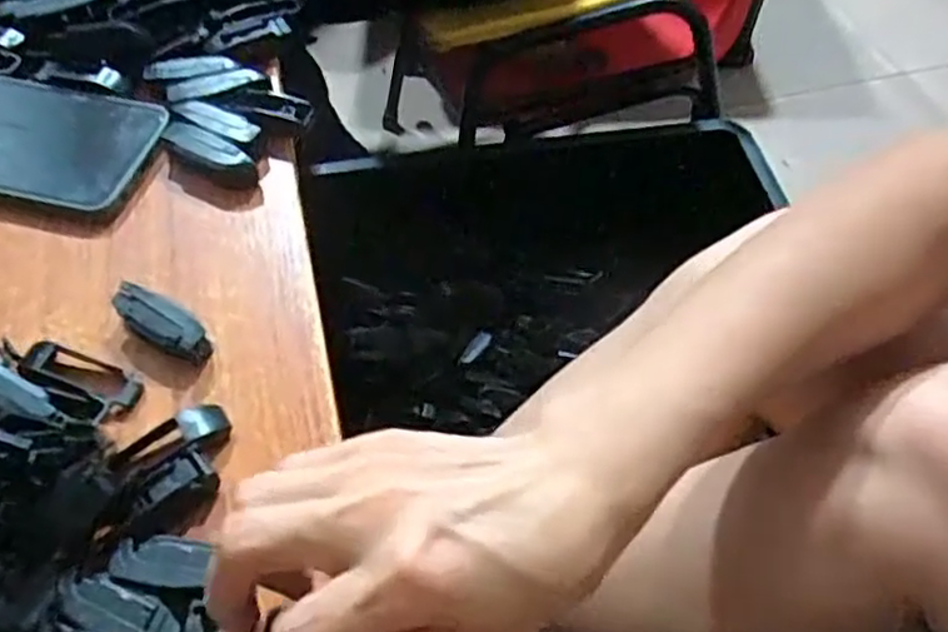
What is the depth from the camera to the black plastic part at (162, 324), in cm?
35.2
